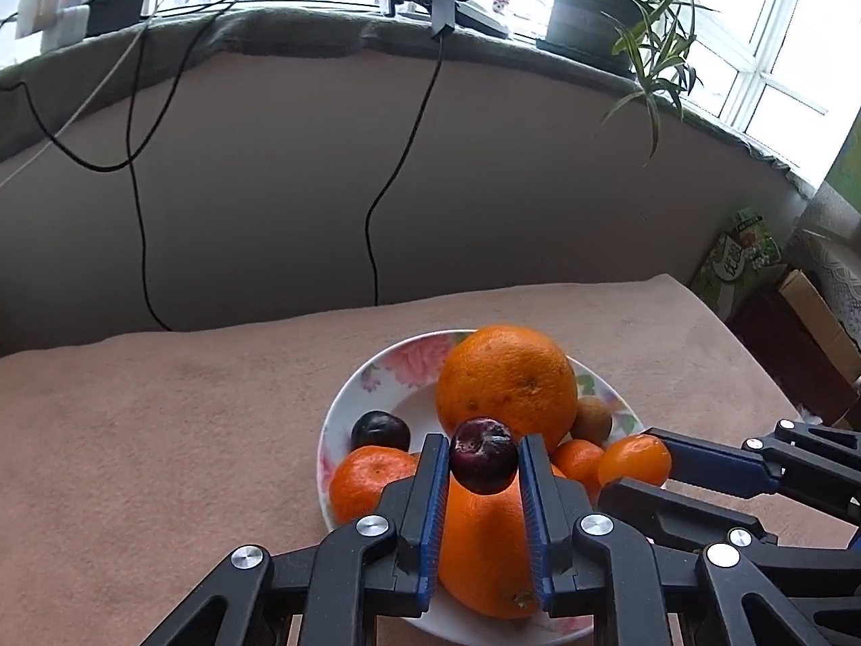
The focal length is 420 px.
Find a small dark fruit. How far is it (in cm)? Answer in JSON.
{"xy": [483, 446], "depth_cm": 11.9}
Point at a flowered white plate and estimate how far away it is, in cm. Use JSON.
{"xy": [396, 382], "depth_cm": 22.0}
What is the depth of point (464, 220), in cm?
44.6
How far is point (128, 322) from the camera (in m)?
0.312
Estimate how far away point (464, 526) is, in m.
0.134
